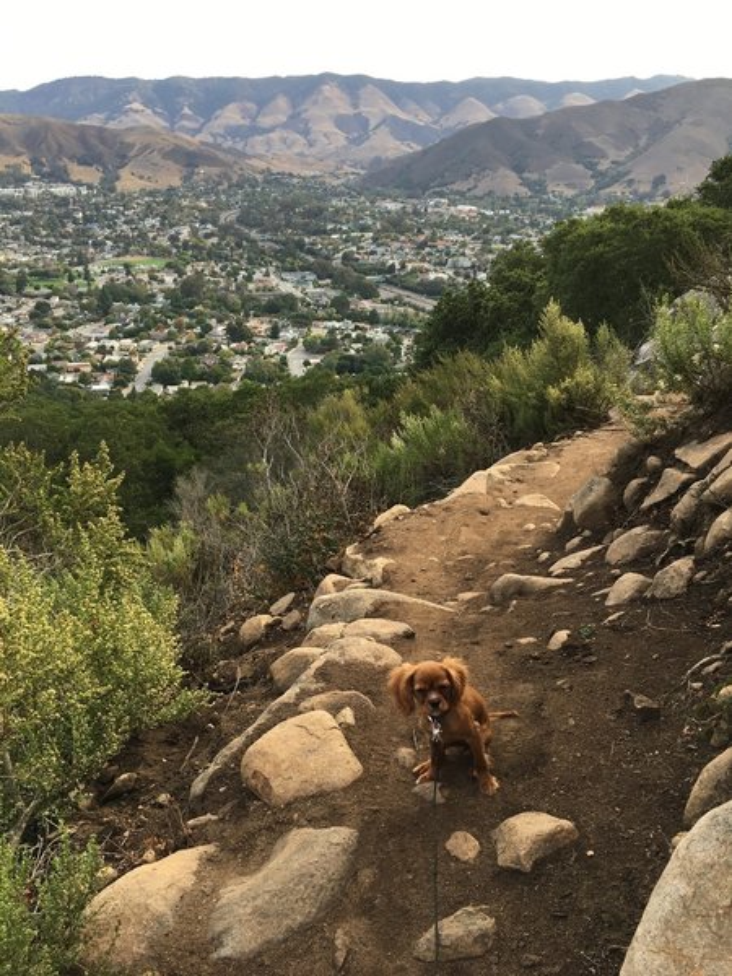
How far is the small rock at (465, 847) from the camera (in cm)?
342.4
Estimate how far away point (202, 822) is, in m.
4.051
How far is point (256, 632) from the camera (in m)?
6.844
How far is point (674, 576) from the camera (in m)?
4.750
